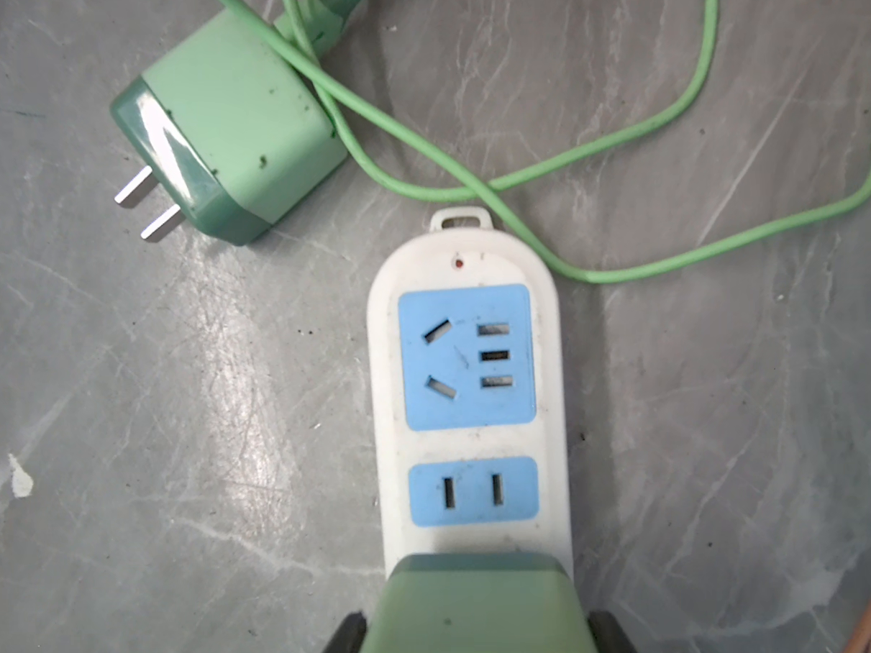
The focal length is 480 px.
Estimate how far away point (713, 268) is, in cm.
15.3
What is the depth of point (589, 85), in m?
0.150
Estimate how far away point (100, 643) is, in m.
0.161
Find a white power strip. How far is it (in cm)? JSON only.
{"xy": [461, 300], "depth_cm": 12.5}
